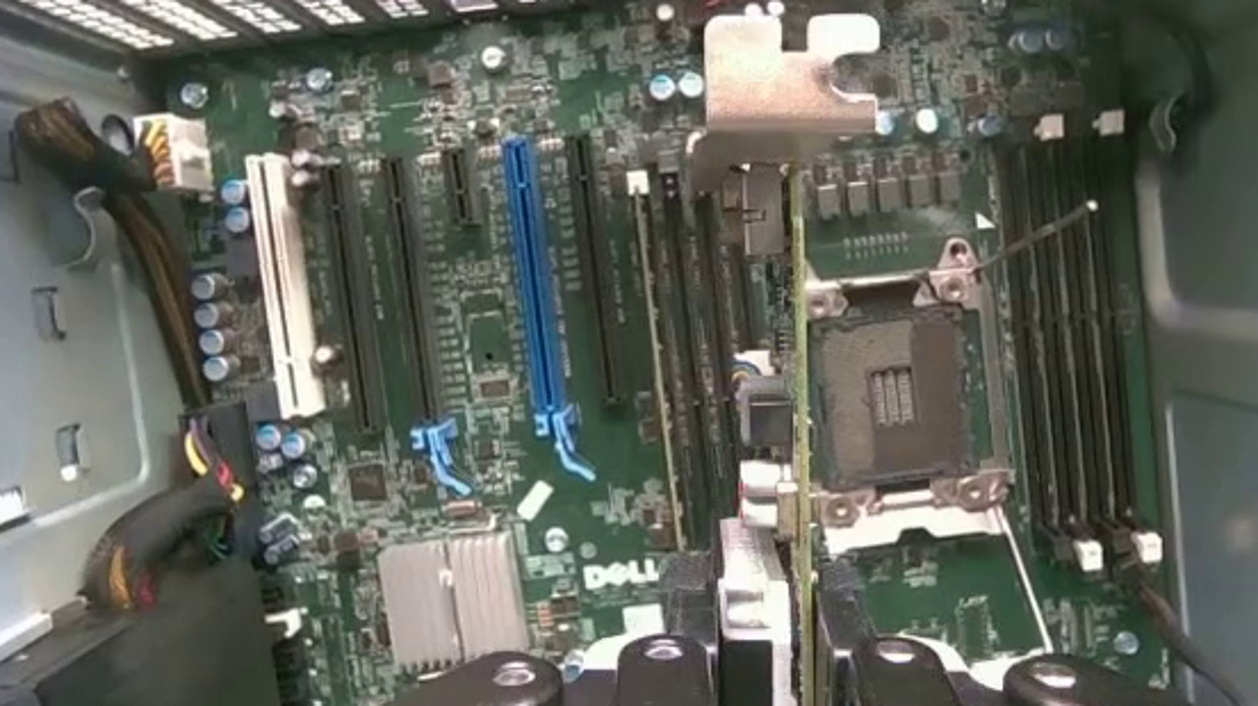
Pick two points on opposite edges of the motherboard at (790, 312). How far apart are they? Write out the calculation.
Physical size ≈ 31.8 cm
Edge pixels: (205, 359), (1139, 284)
Size in the image = √((1139 − 205)² + (359 − 284)²) = 937 px
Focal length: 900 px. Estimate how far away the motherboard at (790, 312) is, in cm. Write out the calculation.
Distance from the camera = focal length × physical size ÷ size in the image = 900 × 31.8 ÷ 937 = 30.5 cm
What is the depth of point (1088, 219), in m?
0.308
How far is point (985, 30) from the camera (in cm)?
30.6
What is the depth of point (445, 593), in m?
0.300
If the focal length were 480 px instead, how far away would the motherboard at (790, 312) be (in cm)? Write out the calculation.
Distance from the camera = focal length × physical size ÷ size in the image = 480 × 31.8 ÷ 937 = 16.3 cm
